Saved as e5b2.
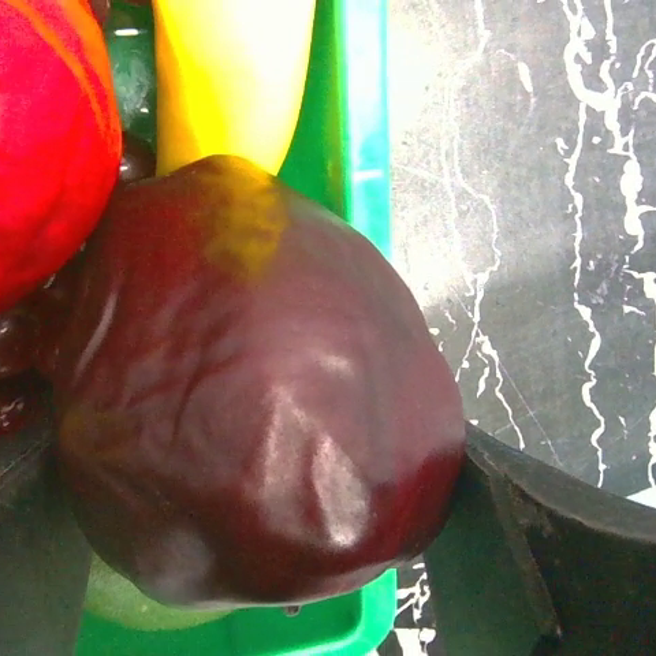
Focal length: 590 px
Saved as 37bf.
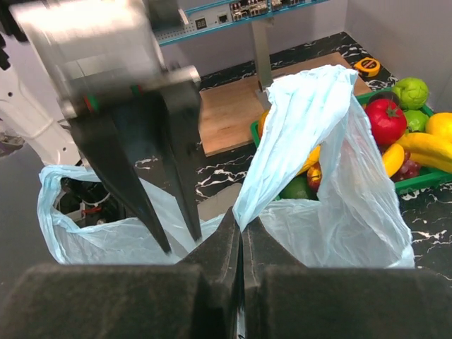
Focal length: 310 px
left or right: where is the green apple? right
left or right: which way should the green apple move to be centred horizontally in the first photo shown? right
